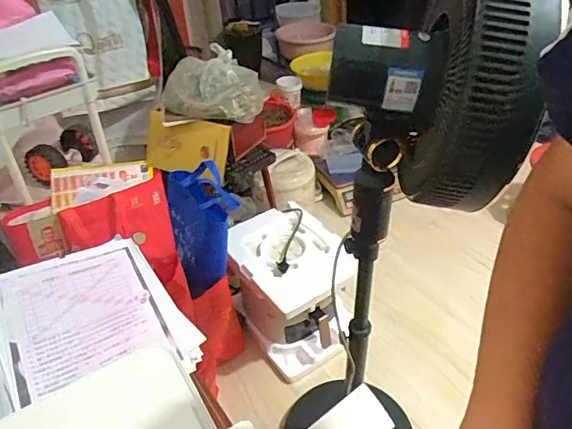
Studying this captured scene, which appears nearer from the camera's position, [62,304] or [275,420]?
[62,304]

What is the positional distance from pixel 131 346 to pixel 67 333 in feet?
0.32

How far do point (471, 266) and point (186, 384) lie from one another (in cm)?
143.7

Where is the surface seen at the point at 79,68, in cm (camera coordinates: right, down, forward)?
(-39.9, -28.2, 92.7)

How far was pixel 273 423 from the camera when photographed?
1355mm

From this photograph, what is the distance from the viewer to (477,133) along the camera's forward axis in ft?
1.78

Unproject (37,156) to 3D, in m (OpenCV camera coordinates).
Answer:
(-0.550, -0.128, 1.061)

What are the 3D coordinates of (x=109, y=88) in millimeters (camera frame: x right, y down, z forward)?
(-532, -379, 1449)

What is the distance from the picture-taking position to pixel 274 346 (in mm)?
1488

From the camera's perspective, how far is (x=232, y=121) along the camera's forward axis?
140.7 centimetres

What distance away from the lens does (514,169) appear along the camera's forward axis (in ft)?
1.86

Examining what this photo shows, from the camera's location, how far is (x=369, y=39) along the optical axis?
0.63m

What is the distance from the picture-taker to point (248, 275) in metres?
1.34

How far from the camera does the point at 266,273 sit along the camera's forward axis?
1355 mm

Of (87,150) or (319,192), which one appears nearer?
(87,150)

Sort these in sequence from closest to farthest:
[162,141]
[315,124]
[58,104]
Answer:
[58,104]
[162,141]
[315,124]

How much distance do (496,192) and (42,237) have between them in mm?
786

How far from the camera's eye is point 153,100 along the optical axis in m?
1.59

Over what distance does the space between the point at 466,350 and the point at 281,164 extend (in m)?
0.96

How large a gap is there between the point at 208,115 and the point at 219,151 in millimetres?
112

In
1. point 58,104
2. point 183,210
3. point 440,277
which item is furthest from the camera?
point 440,277

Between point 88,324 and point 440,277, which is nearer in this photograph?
point 88,324

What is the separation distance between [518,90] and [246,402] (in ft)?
3.88
